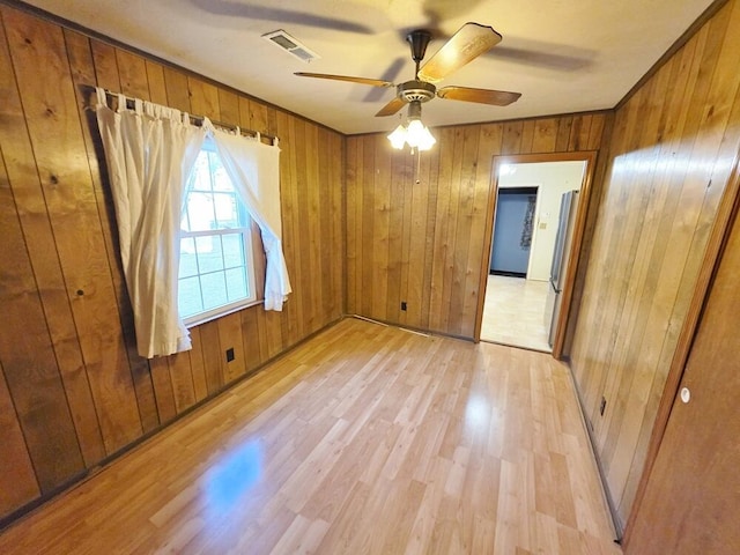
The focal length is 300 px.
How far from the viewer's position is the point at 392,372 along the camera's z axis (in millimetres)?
2775

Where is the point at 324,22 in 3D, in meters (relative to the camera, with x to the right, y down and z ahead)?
(-0.22, -1.20, 1.40)

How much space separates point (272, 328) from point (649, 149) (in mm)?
3031

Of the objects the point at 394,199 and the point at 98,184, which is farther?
the point at 394,199

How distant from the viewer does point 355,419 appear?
2.16m

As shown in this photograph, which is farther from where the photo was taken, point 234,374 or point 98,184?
point 234,374

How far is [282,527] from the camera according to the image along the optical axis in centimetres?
142

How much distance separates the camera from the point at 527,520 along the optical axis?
1.47m

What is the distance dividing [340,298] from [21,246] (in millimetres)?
2903

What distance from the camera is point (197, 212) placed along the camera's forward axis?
214cm

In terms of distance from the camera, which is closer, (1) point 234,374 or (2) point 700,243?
(2) point 700,243

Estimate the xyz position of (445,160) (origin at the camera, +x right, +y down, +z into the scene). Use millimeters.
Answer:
(804, -1246, 3160)

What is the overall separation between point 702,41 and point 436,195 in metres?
2.13

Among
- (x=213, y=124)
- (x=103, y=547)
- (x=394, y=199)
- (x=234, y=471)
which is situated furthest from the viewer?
(x=394, y=199)

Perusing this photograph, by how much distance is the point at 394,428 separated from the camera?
6.83 feet

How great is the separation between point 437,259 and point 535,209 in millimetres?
3863

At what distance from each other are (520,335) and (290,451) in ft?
9.61

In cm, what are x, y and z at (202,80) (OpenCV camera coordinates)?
(-112, -132, 199)

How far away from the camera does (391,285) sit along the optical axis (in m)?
3.75

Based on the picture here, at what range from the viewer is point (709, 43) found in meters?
1.22

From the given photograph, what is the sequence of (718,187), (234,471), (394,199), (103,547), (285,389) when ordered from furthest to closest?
(394,199), (285,389), (234,471), (103,547), (718,187)

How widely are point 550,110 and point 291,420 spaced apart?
3272mm

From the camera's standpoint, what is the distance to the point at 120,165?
1.57 meters
